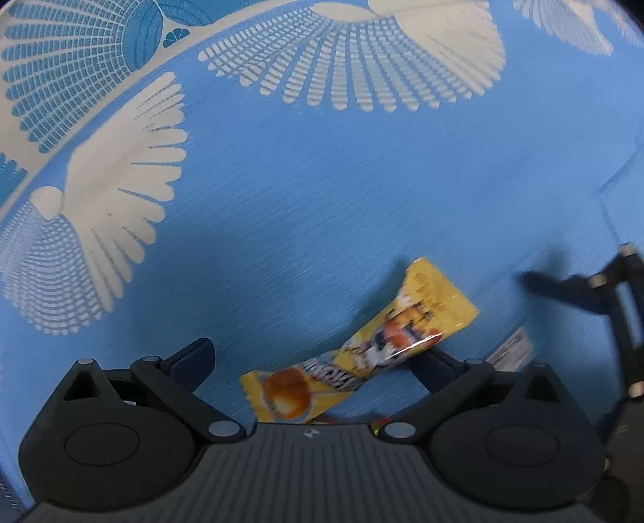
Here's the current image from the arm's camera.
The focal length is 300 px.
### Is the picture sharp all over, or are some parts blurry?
Some parts are slightly blurry

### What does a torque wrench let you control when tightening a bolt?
How much twisting force is applied

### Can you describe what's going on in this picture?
A black two-fingered gripper is positioned over a surface covered with a blue cloth that has pale, fan-like patterns. A shiny, printed snack-style wrapper lies near its fingers. Part of another black mechanical device shows at the right edge.

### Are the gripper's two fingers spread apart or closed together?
Spread apart

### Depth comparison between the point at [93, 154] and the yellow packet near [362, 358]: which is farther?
The point at [93, 154].

